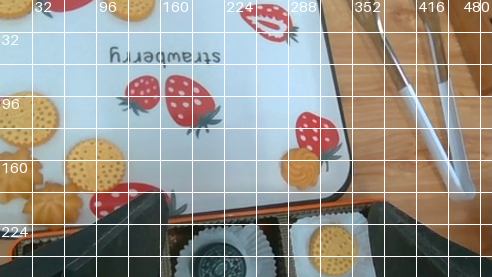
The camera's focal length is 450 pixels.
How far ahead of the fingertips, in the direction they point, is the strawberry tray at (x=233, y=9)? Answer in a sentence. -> Projected onto the approach axis, the distance from the fingertips to the strawberry tray at (x=233, y=9) comes to 34 cm.
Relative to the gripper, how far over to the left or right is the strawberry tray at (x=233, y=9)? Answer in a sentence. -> The arm's lateral step to align the jaws with the strawberry tray at (x=233, y=9) is 4 cm to the left.
